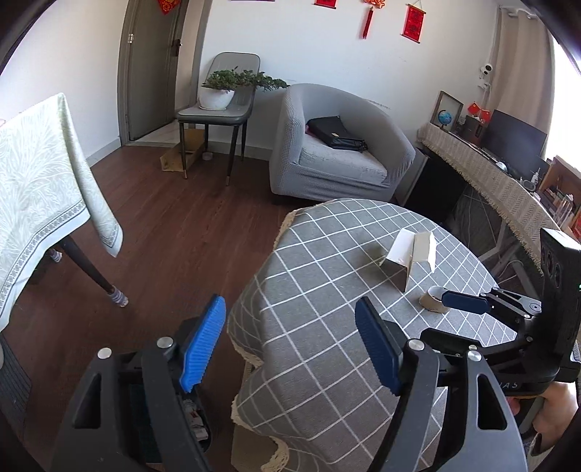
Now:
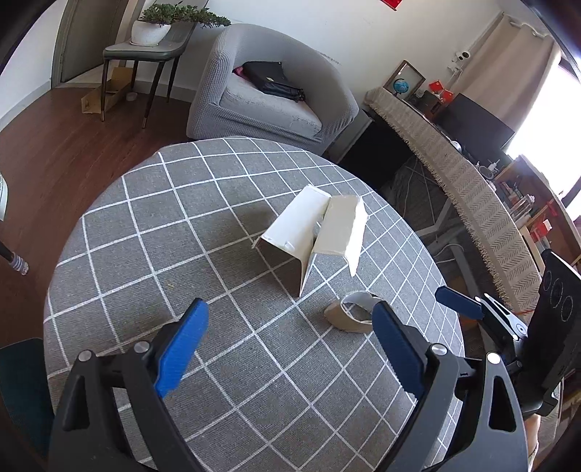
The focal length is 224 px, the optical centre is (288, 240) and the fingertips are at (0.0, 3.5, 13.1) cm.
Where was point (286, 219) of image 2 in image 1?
[395, 248]
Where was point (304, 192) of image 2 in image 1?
[401, 233]
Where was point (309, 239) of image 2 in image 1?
[409, 258]
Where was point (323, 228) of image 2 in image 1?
[415, 251]
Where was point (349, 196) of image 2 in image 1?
[425, 232]
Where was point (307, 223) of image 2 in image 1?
[406, 250]
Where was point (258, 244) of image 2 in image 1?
[382, 264]
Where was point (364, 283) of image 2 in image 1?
[439, 285]
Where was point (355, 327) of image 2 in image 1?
[437, 307]
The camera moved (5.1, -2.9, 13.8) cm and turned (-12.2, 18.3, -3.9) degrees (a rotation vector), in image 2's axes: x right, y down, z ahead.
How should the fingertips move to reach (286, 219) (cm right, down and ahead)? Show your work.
In image 1: (395, 248)
Lens distortion: too large to triangulate
Depth ≈ 15.7 cm
Right of the camera = (x − centre x) × depth / focal length = (286 − 288) × 15.7 / 224 = -0.1 cm
Down from the camera = (y − centre y) × depth / focal length = (219 − 240) × 15.7 / 224 = -1.5 cm
From the fingertips = (right, down, depth) − fingertips = (-0.1, -1.5, 15.7) − (0.0, 3.5, 13.1) = (-0.1, -5.0, 2.6) cm
Would the fingertips close on that exact spot? no
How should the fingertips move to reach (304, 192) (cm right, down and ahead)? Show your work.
In image 1: (401, 233)
Lens distortion: too large to triangulate
Depth ≈ 18.0 cm
Right of the camera = (x − centre x) × depth / focal length = (304 − 288) × 18.0 / 224 = 1.3 cm
Down from the camera = (y − centre y) × depth / focal length = (192 − 240) × 18.0 / 224 = -3.9 cm
From the fingertips = (right, down, depth) − fingertips = (1.3, -3.9, 18.0) − (0.0, 3.5, 13.1) = (1.3, -7.4, 4.9) cm
Would the fingertips close on that exact spot? no
